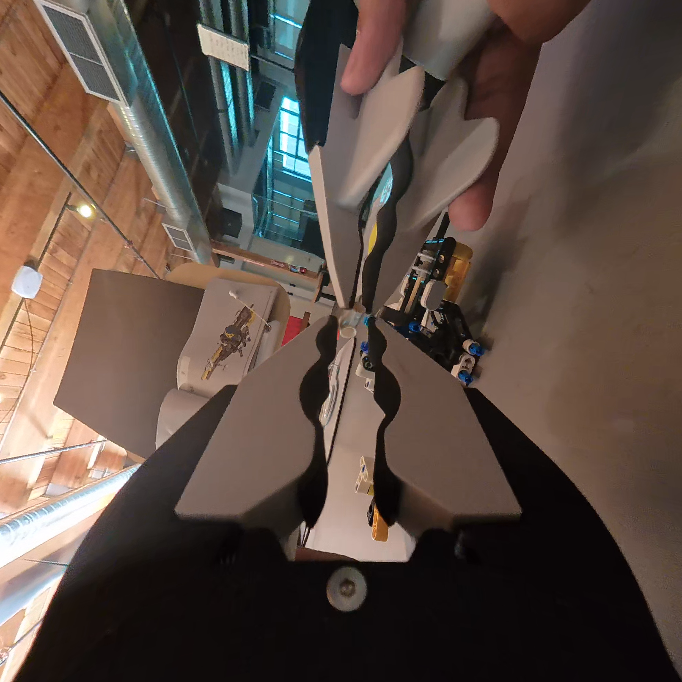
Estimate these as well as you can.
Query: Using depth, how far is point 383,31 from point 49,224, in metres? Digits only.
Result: 4.119
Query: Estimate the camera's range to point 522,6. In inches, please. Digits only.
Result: 4.2
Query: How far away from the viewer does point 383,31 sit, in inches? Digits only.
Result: 4.8
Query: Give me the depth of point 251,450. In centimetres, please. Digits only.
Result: 7.6
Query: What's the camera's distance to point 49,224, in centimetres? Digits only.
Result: 318.8
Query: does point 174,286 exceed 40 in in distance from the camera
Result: nope
